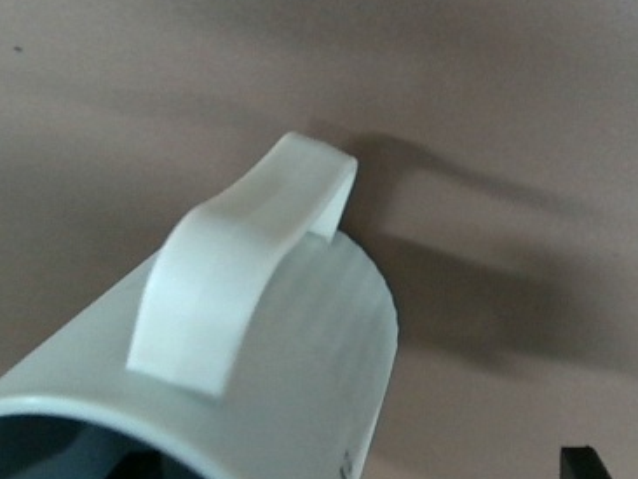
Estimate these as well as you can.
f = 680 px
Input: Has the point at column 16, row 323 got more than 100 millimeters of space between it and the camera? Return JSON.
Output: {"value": true}
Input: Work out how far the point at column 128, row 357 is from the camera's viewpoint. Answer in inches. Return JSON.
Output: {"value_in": 5.1}
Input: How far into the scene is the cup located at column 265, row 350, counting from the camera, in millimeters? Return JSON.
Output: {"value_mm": 143}
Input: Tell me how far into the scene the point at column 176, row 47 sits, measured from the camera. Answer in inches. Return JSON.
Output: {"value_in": 7.5}
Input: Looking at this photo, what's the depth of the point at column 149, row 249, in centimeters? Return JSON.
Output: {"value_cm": 22.4}
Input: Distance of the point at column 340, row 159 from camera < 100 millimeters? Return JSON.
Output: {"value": false}
